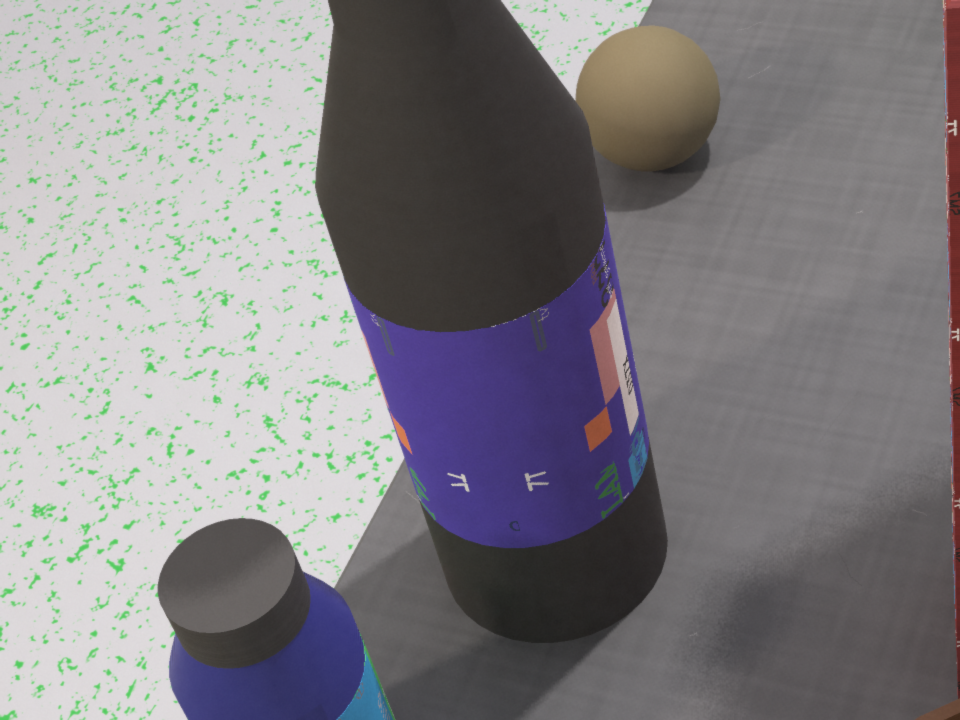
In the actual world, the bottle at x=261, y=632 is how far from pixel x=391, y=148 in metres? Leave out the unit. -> 0.104
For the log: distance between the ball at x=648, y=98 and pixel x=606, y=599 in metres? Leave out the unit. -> 0.167
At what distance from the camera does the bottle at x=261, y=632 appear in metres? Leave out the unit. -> 0.392
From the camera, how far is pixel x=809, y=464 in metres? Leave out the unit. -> 0.504
